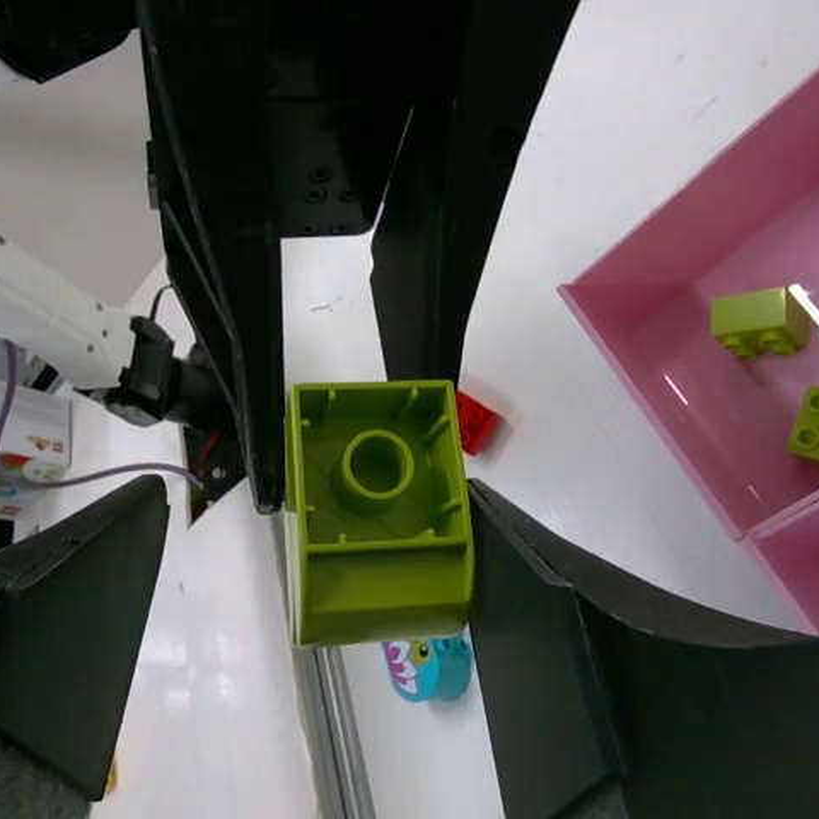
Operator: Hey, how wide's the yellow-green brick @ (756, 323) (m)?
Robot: 0.029
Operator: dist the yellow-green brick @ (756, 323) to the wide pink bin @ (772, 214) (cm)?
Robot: 7.4
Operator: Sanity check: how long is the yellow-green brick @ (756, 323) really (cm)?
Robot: 4.5
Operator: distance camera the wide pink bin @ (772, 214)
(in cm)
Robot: 33.5
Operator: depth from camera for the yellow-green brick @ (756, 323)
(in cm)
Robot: 30.2
